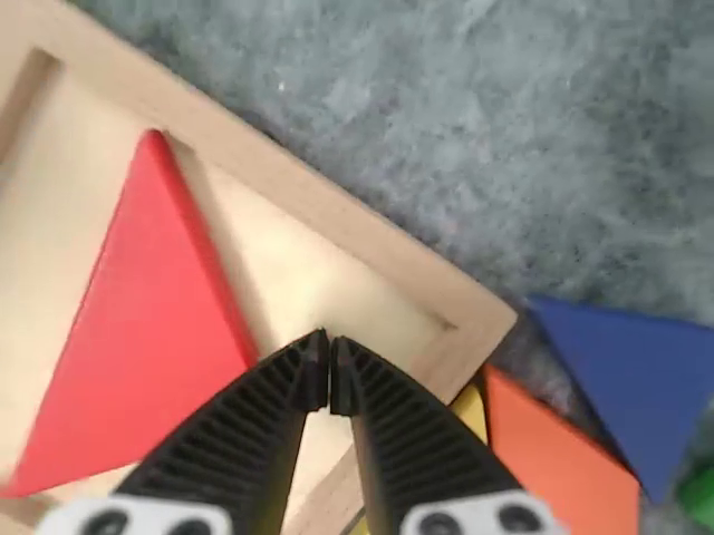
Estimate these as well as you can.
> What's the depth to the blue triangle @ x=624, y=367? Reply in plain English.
In camera coordinates, the blue triangle @ x=624, y=367 has a depth of 4.6 inches.
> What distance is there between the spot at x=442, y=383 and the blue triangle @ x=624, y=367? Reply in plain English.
The blue triangle @ x=624, y=367 lies at a distance from the spot at x=442, y=383 of about 1.6 inches.
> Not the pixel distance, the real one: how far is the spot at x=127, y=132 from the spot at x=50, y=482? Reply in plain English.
The spot at x=50, y=482 lies at a distance from the spot at x=127, y=132 of about 3.4 inches.
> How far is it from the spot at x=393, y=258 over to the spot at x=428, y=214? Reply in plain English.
The estimated distance from the spot at x=428, y=214 to the spot at x=393, y=258 is 0.6 inches.
